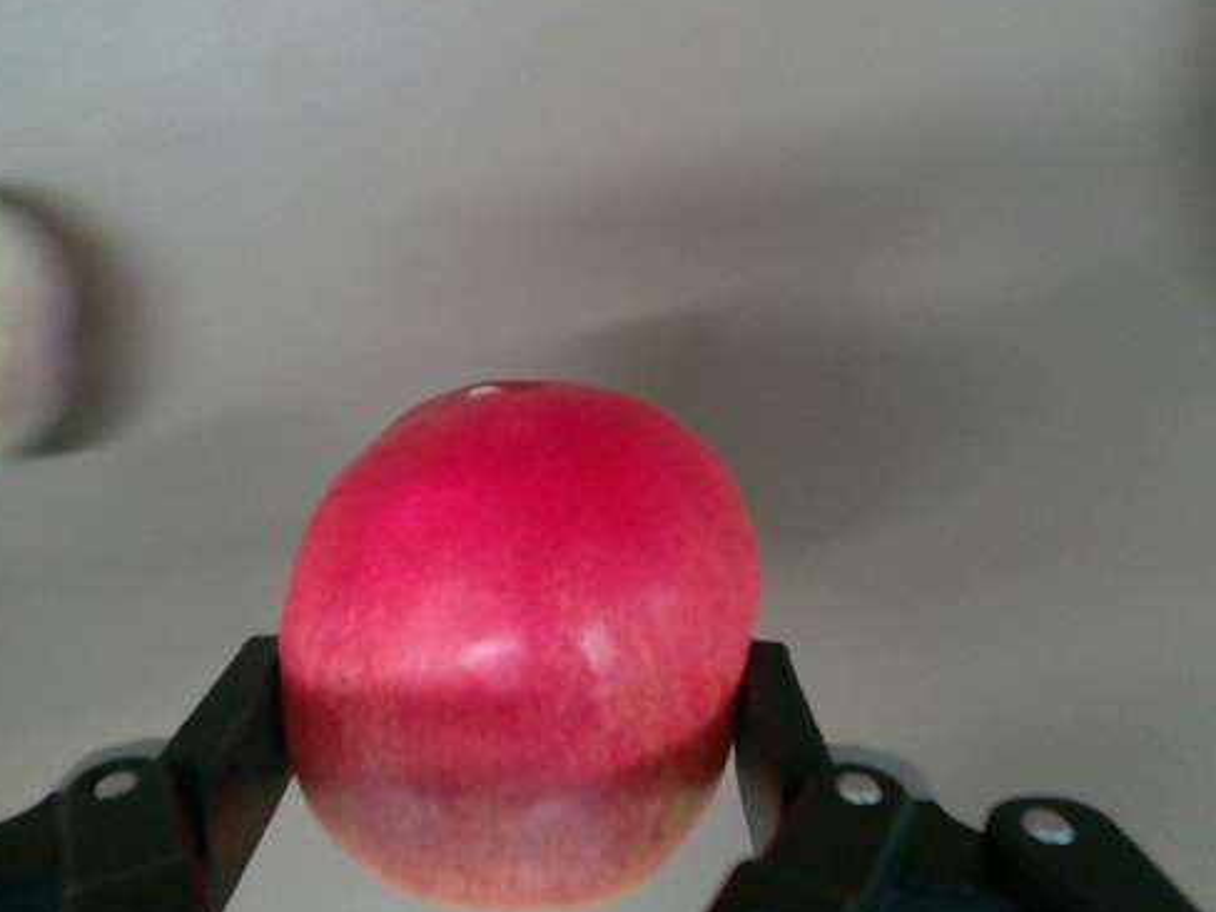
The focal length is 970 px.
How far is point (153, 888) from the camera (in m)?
0.089
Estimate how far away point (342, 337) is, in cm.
27.6
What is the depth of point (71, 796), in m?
0.109
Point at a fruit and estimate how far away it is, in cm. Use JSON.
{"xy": [522, 606], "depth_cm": 12.5}
